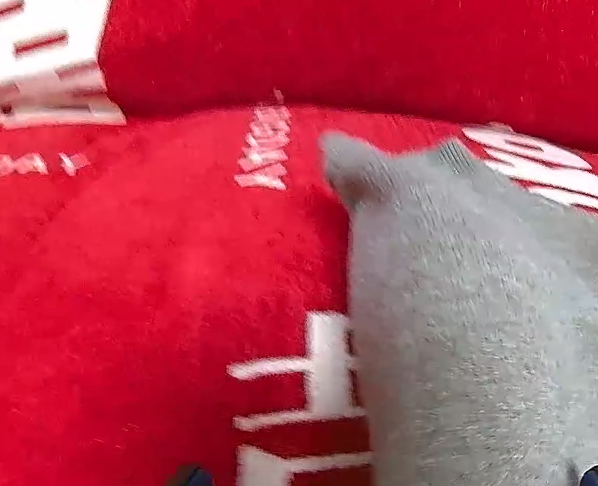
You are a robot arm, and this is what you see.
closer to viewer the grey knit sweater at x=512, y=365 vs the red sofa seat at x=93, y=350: the grey knit sweater
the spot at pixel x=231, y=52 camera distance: 44.3cm
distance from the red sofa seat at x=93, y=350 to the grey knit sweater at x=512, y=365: 19.0cm
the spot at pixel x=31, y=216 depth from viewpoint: 33.6cm
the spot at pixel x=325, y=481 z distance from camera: 15.6cm
